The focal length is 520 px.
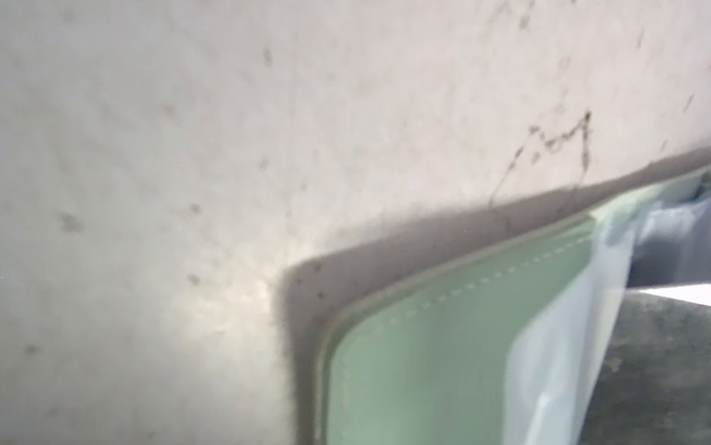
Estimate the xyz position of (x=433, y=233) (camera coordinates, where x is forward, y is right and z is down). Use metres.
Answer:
(0.074, 0.011, 0.002)

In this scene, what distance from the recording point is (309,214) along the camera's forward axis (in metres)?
0.063

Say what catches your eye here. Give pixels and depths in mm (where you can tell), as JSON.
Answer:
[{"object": "card holder", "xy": [412, 402]}, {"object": "dark credit card", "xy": [663, 432], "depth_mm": 120}]

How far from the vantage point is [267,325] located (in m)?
0.065

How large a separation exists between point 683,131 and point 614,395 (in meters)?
0.055

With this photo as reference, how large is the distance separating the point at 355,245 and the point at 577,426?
0.260 feet

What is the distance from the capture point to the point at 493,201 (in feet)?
0.258

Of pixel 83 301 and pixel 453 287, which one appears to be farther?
pixel 453 287

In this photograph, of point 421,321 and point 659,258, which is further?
point 659,258

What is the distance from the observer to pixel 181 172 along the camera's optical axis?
5.4 cm

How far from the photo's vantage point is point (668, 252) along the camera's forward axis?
0.369 ft

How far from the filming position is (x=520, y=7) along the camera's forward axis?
7.2cm

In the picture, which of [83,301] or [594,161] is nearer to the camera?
[83,301]

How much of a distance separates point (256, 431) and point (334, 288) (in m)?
0.021

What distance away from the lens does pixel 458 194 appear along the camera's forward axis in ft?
0.244

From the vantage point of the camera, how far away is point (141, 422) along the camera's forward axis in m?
0.059

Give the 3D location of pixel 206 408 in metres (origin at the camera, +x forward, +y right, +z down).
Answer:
(0.063, -0.019, 0.022)
